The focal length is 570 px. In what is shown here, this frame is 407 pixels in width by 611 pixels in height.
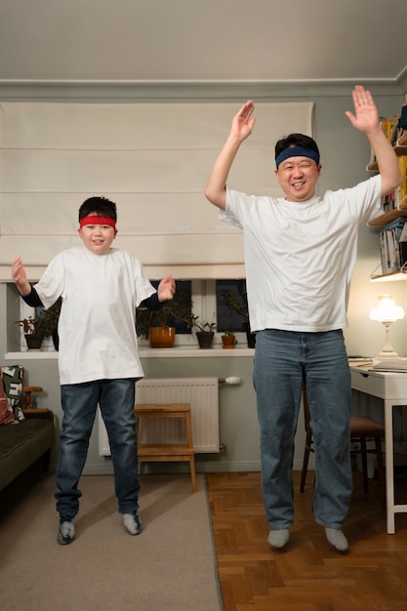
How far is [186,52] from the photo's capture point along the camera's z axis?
10.9 feet

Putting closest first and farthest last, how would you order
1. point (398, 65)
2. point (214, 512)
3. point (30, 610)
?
point (30, 610)
point (214, 512)
point (398, 65)

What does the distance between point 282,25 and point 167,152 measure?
102cm

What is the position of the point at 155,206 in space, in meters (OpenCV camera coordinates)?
(-0.30, -0.63, 3.62)

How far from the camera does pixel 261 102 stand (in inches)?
146

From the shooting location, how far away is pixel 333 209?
2.25 meters

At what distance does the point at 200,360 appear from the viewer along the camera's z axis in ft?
12.0

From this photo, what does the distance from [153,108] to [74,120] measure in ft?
1.67

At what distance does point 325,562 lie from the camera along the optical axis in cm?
214

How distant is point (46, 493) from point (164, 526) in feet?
2.81

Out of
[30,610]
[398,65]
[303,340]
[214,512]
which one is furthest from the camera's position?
[398,65]

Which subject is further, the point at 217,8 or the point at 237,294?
the point at 237,294

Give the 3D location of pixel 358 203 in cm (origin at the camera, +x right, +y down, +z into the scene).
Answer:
(61, -40, 225)

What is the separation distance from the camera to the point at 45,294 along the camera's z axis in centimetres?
250

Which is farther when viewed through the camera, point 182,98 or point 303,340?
point 182,98

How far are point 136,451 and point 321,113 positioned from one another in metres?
2.50

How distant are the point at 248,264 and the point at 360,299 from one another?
1.58 metres

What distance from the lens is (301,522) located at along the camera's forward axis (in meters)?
2.58

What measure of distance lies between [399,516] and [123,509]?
4.22 feet

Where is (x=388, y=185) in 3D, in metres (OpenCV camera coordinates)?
(0.72, -0.46, 2.21)

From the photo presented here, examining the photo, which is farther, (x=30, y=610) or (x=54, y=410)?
(x=54, y=410)

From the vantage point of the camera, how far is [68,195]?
11.8 ft

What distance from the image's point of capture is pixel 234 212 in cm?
229
